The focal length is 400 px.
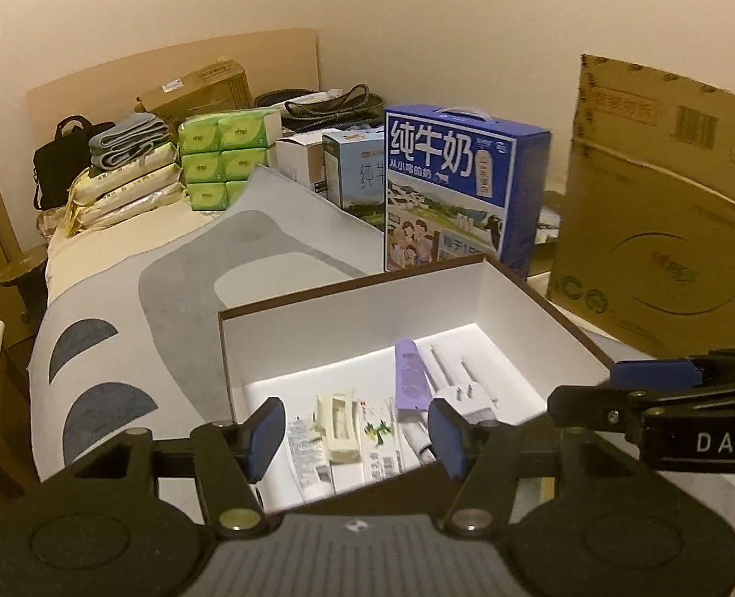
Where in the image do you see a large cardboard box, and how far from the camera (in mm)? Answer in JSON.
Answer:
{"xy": [681, 211], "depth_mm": 364}

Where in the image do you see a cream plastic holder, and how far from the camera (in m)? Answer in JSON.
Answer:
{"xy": [337, 424], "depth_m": 0.393}

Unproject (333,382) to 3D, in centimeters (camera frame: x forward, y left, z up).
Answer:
(47.3, 4.1, -10.1)

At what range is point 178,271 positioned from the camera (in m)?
0.71

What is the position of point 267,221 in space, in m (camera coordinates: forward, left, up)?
(0.846, 0.220, 0.171)

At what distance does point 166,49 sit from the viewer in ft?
3.87

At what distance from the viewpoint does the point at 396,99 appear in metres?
1.44

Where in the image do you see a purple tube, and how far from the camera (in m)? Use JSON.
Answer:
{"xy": [410, 373], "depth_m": 0.443}

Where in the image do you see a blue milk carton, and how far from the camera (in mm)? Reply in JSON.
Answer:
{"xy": [461, 187], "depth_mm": 485}

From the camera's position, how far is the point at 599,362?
33.7cm

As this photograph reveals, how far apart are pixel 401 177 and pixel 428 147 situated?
0.07 metres

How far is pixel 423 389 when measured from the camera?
0.42 meters

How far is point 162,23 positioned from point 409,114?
53.71 inches

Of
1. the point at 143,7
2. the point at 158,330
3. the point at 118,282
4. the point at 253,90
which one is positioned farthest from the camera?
the point at 253,90

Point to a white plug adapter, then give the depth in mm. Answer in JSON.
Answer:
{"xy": [466, 397], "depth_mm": 405}

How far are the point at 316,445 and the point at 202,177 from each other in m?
0.81

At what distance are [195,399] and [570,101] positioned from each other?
116.2 cm

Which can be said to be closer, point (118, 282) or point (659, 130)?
point (659, 130)

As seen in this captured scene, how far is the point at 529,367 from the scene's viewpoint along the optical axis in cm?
45.4

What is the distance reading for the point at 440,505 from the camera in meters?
0.30

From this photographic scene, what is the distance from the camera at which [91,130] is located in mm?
1063
